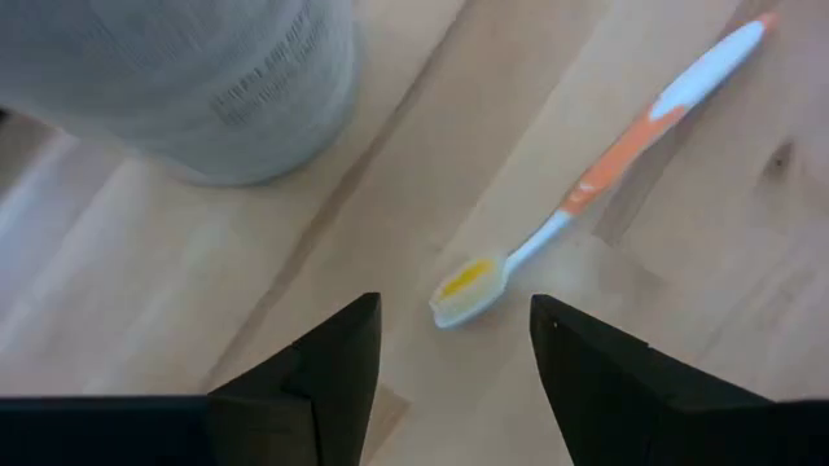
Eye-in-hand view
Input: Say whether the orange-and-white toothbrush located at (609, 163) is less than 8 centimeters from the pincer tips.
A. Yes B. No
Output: B
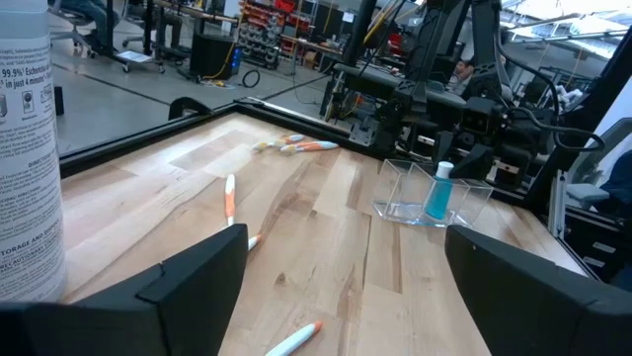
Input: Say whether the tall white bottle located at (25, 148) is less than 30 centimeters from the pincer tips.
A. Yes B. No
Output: A
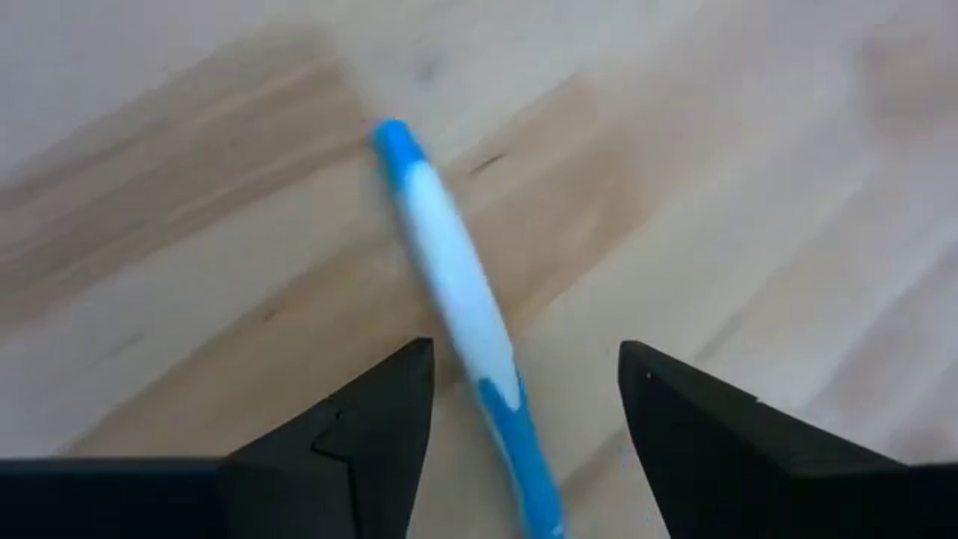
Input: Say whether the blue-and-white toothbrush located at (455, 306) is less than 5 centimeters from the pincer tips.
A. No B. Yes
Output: B
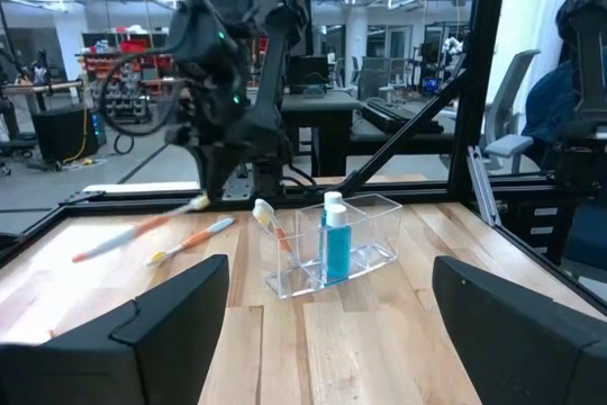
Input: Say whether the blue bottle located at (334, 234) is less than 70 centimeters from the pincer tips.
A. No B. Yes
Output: B
